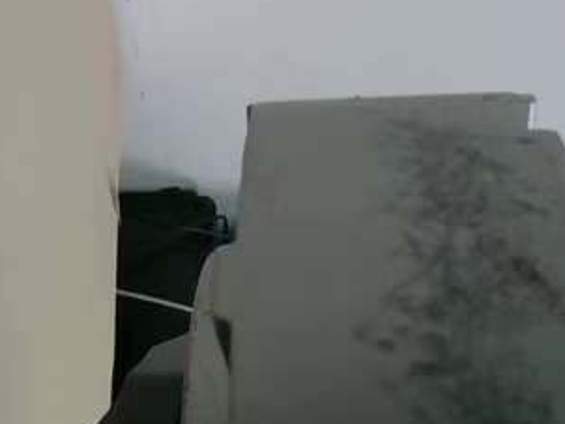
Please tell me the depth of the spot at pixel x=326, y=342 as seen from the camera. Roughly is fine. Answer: 0.06 meters
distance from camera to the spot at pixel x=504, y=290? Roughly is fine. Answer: 0.06 meters
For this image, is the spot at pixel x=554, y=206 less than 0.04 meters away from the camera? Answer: No
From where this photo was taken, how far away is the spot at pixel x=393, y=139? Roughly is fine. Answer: 0.08 meters
